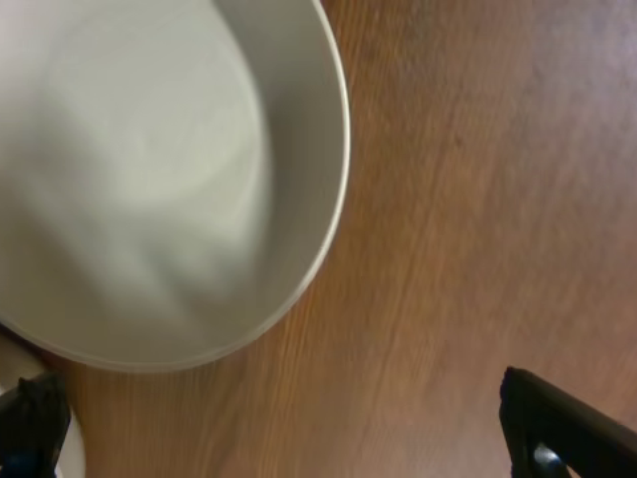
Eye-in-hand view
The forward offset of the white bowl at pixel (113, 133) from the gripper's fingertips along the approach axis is 15 centimeters.
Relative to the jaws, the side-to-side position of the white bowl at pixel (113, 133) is 8 centimeters left.
